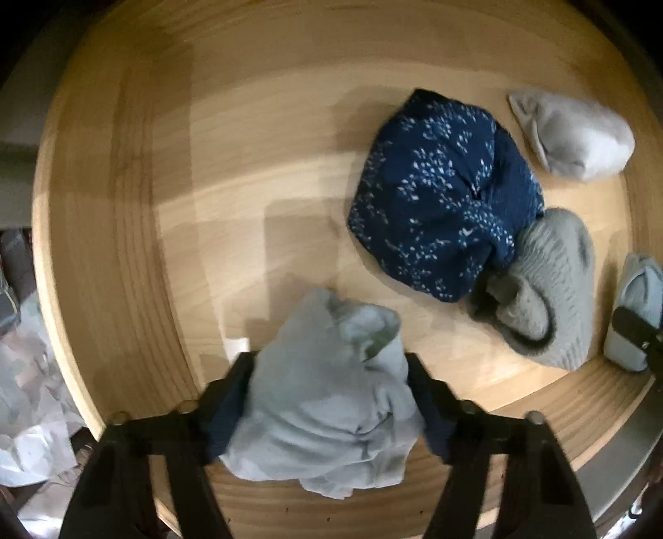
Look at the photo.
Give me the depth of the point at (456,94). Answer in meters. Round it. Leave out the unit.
0.10
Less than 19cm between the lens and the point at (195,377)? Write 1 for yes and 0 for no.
1
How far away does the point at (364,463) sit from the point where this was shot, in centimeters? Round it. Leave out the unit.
8
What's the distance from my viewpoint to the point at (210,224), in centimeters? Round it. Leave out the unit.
11
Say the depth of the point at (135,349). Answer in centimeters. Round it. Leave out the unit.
9
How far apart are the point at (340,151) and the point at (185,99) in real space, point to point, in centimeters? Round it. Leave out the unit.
9
